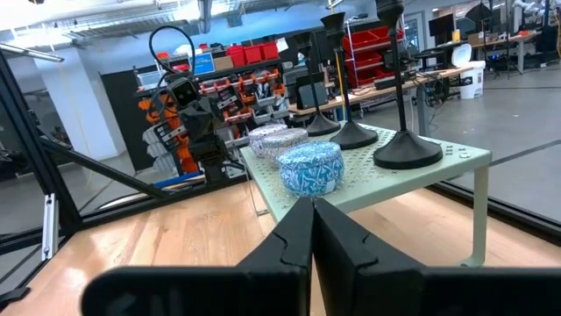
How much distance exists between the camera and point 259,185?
0.33m

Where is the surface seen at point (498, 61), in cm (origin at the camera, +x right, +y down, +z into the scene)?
(399.0, -181.0, 518.3)

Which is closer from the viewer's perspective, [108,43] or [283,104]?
[283,104]

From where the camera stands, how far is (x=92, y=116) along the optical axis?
15.102ft

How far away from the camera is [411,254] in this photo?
0.36 metres

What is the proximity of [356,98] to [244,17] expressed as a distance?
3077 millimetres

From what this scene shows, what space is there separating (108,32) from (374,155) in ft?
17.66

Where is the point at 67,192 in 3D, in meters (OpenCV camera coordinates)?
(-0.507, 0.076, 0.665)

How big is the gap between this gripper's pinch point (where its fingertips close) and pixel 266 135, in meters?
0.28

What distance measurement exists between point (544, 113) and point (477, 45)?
2.46 meters

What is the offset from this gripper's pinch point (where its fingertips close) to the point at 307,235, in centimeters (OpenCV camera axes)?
(-0.4, 0.1, -3.6)

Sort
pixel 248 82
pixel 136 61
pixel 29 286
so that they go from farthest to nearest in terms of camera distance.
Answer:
pixel 136 61 > pixel 248 82 > pixel 29 286

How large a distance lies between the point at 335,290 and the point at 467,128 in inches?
153.88

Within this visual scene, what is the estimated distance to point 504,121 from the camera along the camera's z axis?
324.7 cm

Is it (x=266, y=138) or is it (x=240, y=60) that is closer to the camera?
(x=266, y=138)

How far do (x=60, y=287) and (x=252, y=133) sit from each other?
41.0 cm

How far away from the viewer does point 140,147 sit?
425.1 cm

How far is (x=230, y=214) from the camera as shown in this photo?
59.0 cm

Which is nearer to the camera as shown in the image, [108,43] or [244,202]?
[244,202]

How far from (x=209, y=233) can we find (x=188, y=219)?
0.10 m

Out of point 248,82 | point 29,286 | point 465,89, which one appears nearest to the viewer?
point 29,286

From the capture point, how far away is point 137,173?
4.15 meters

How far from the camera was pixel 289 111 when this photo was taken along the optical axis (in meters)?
2.42

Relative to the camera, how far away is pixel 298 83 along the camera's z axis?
7.732 ft

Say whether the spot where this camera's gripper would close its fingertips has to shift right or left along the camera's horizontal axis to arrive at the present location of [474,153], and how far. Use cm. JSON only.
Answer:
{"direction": "right", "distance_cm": 17.8}

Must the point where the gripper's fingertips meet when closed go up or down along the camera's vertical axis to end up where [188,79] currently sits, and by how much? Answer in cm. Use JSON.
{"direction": "up", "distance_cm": 17.8}

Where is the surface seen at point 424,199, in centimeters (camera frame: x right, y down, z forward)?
(23.9, 6.6, 47.2)
